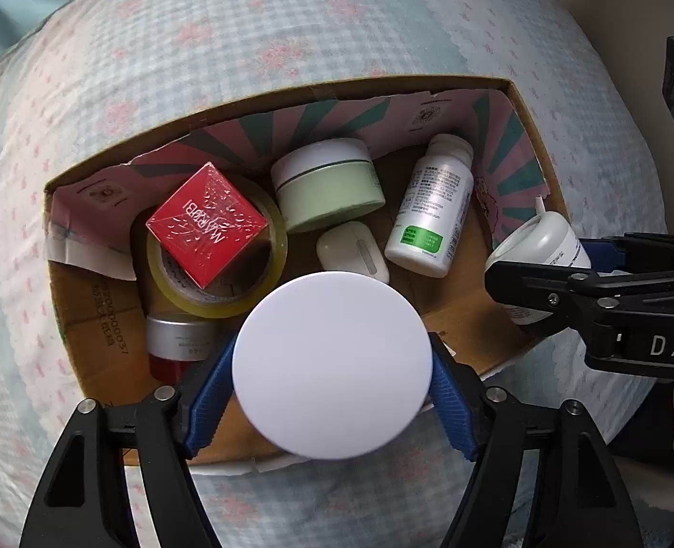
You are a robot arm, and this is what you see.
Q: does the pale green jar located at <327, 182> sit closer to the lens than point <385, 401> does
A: Nope
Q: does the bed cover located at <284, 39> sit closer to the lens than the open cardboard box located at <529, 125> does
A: Nope
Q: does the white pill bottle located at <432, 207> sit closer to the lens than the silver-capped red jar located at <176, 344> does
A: Nope
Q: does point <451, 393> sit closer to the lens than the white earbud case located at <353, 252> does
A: Yep
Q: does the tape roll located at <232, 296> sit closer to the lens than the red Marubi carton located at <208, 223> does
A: Nope
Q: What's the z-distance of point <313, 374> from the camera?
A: The distance between the lens and point <313, 374> is 77mm.
